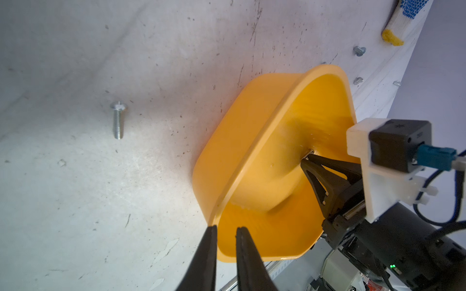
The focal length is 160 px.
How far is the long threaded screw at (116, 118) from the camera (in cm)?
10.4
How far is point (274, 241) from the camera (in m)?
0.226
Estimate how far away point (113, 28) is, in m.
0.094
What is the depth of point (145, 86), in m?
0.113
